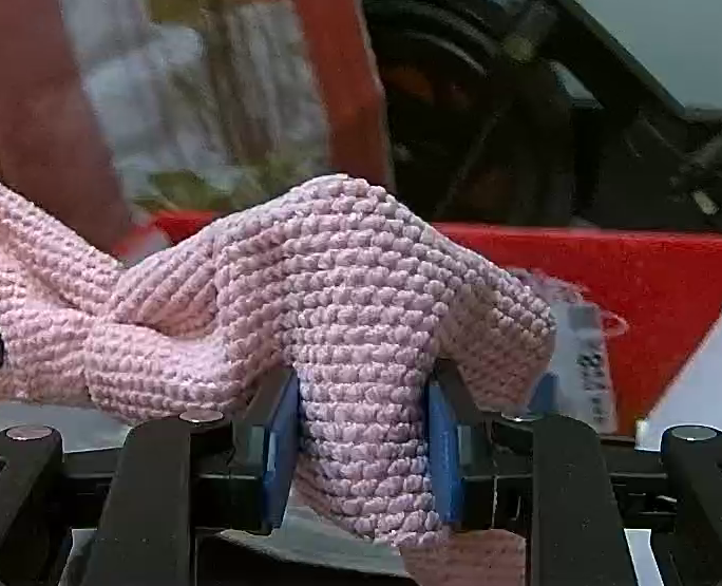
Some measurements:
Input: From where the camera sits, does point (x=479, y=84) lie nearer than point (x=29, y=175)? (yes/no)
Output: no
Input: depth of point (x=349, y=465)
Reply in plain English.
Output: Estimated at 134 millimeters.
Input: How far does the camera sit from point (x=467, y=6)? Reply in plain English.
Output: About 970 millimeters.
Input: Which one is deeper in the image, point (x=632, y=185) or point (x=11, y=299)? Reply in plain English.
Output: The more distant is point (x=632, y=185).
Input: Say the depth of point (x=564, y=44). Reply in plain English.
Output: About 938 millimeters from the camera.
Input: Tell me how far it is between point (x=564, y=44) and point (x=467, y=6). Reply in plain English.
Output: Around 137 millimeters, point to point.
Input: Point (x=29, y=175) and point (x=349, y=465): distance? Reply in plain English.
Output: Approximately 679 millimeters.
